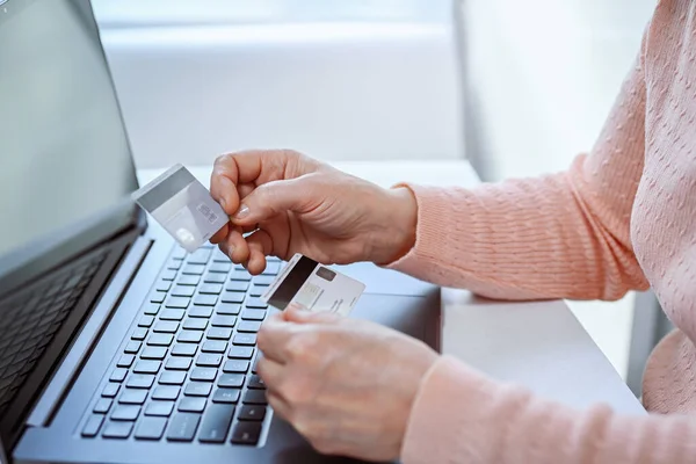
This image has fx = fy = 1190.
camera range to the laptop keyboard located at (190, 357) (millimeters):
1062
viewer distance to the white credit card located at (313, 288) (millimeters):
1076
